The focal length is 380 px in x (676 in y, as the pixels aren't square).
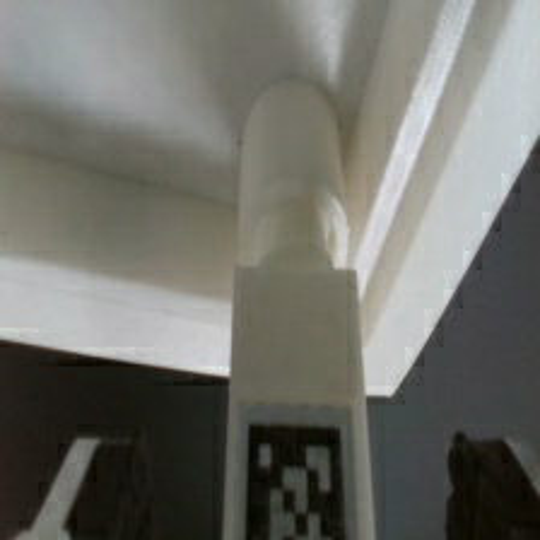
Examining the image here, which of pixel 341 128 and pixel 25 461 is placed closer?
pixel 341 128

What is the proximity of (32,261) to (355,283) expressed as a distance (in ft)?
0.310

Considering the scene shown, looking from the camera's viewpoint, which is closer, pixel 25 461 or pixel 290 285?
pixel 290 285

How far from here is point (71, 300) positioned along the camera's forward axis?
12.1 centimetres

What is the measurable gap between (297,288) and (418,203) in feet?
0.136

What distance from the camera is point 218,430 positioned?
22.4 centimetres

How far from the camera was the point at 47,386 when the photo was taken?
197mm

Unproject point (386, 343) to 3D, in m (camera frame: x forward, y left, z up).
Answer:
(0.137, -0.041, -0.016)

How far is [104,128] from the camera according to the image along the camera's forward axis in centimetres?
12.4

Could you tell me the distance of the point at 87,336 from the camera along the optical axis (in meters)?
0.130

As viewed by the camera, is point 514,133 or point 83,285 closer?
point 514,133

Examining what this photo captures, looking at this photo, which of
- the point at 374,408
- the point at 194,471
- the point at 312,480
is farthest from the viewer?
the point at 194,471

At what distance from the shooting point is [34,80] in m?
0.115

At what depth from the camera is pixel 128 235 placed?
0.408 ft

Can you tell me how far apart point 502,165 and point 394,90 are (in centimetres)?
3.0

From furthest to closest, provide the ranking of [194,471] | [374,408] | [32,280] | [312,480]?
1. [194,471]
2. [374,408]
3. [32,280]
4. [312,480]

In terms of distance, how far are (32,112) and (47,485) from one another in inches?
7.28

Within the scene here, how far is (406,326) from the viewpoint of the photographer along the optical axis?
13.2 cm

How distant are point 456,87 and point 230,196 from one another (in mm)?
75

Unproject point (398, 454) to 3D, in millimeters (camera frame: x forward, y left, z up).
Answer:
(242, -79, -67)

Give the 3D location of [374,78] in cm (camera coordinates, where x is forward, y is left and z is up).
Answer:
(11.3, -3.0, 3.1)

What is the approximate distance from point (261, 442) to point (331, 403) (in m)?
0.016

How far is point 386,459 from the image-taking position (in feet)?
0.804
